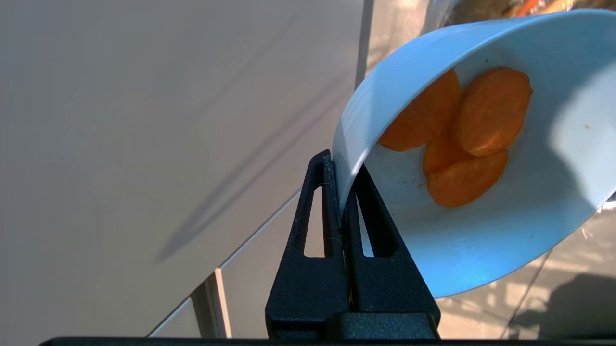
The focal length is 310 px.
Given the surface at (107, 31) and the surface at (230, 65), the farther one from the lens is the surface at (230, 65).
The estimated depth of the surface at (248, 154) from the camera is 28.4 centimetres.
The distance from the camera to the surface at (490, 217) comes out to 15.9 centimetres.
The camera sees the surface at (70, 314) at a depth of 17.0 centimetres.
